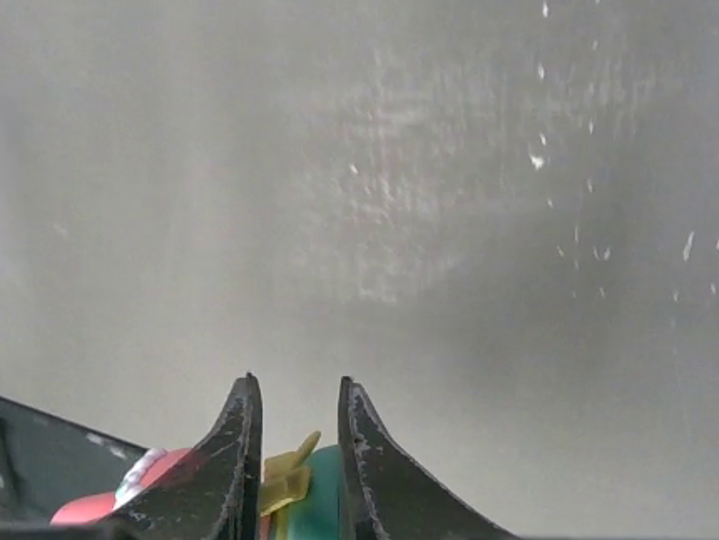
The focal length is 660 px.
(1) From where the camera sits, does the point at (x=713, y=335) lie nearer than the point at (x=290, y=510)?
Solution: no
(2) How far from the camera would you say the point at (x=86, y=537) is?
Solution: 3.2 cm
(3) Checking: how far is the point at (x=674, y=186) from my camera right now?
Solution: 15.8 cm
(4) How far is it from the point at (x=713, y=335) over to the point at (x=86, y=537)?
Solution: 16.4 cm
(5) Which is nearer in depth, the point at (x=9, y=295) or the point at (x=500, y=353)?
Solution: the point at (x=500, y=353)
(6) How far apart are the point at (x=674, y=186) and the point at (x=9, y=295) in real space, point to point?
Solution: 30.0 cm
